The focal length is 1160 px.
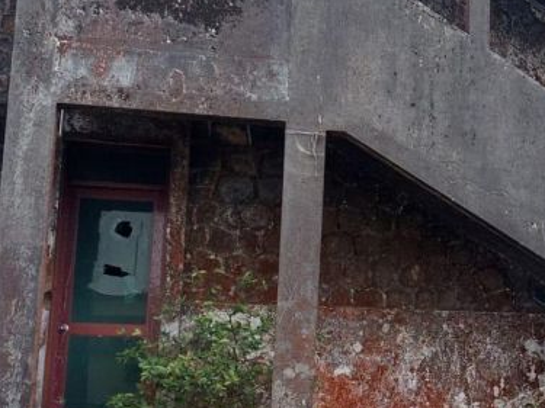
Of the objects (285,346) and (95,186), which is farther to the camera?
(95,186)

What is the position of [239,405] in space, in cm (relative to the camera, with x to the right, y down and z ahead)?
(-23, 142, 823)

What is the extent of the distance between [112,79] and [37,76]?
1.64 feet

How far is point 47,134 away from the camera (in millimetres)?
8003

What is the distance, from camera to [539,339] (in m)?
9.52

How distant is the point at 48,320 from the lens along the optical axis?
9324 mm

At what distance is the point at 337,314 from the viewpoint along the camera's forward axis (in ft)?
30.5

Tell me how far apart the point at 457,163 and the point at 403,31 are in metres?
1.02

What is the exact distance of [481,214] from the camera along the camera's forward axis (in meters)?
8.16

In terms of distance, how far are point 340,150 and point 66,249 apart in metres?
2.35

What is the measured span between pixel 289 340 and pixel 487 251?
93.8 inches

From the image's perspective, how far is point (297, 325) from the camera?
793 cm

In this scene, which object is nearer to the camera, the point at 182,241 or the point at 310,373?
the point at 310,373

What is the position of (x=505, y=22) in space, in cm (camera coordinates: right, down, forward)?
(199, -155, 978)

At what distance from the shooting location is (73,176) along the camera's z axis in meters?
9.61

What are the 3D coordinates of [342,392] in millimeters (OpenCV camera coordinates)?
(558, 1505, 9225)

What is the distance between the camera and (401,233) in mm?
9438

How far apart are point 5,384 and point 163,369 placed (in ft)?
3.38

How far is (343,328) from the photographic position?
9290 millimetres

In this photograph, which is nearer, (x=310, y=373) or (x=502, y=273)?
(x=310, y=373)

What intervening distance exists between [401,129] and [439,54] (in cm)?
63
